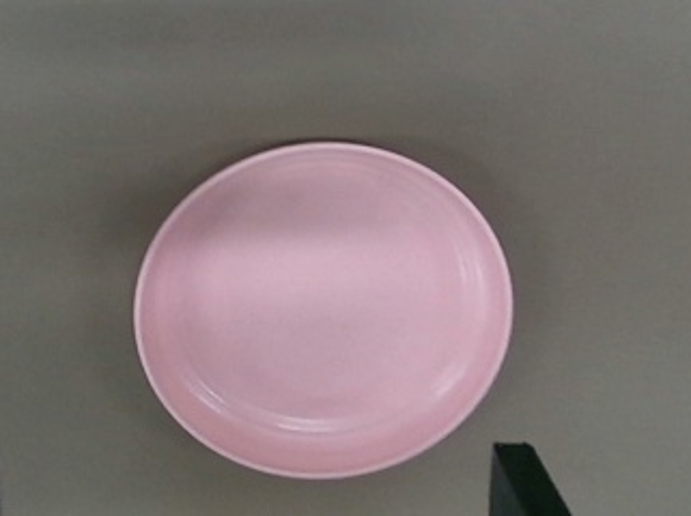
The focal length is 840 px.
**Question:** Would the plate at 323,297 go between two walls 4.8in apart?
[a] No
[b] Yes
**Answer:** [a] No

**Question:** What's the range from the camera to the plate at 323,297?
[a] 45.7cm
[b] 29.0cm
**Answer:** [a] 45.7cm

